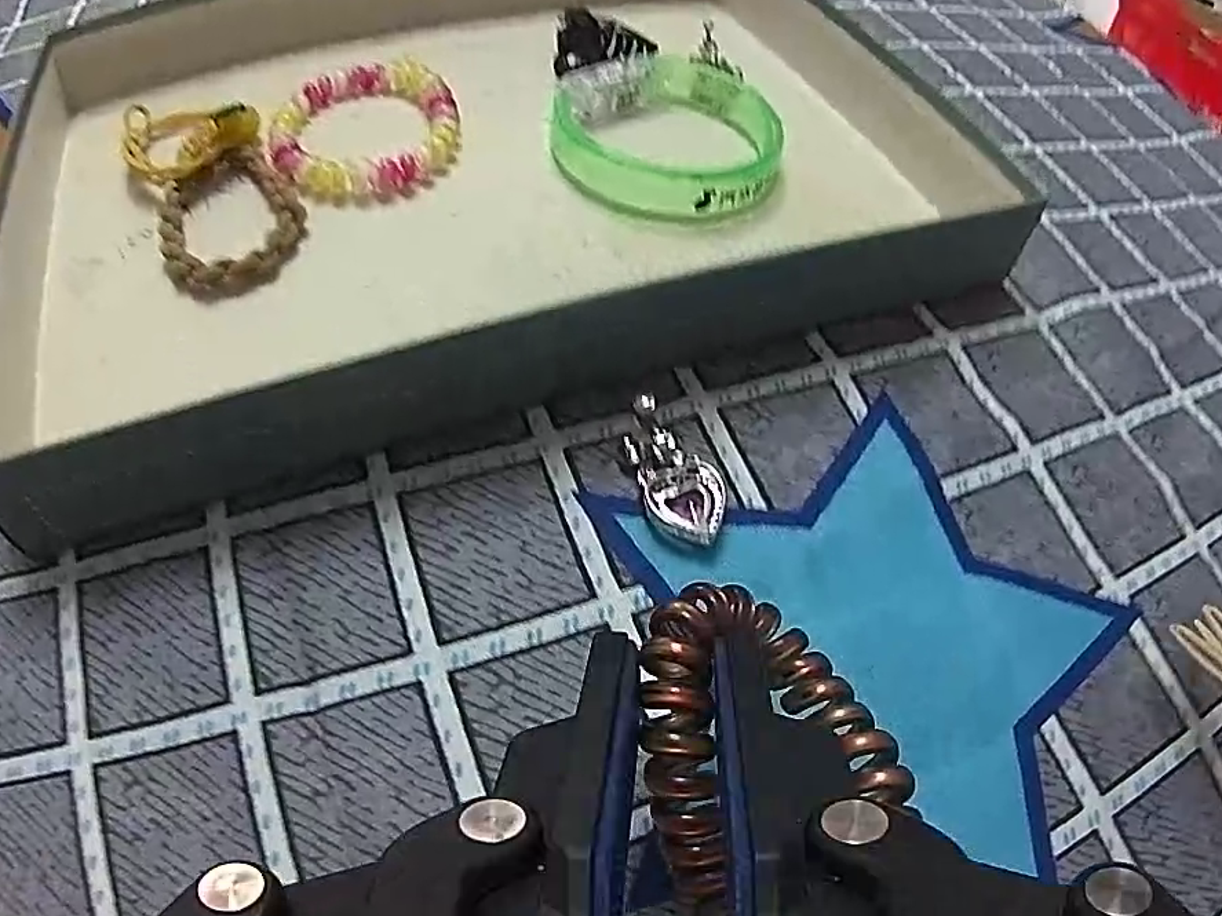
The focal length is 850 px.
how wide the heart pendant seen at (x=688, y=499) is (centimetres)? about 1.9 cm
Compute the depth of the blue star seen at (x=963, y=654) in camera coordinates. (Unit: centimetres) about 17.7 cm
